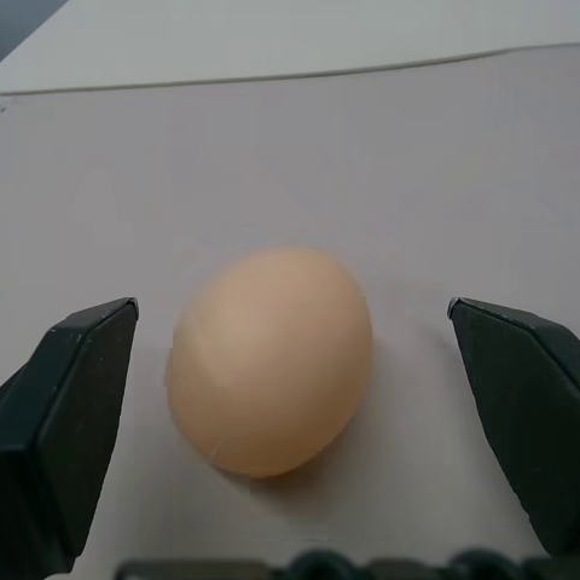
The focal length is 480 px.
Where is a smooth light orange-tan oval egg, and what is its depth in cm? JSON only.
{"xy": [270, 369], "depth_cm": 8.6}
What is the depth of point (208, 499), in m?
0.10
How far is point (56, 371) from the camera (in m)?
0.07
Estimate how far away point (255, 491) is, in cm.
9.8
